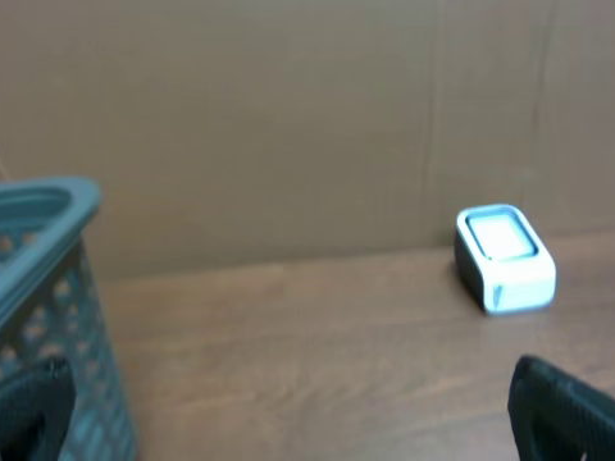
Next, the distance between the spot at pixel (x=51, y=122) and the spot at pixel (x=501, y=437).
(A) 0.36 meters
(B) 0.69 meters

(B) 0.69 meters

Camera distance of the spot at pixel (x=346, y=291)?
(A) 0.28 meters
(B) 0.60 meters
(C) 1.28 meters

(B) 0.60 meters

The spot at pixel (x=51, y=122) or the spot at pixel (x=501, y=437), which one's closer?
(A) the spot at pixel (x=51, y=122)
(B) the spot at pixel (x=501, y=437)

(B) the spot at pixel (x=501, y=437)

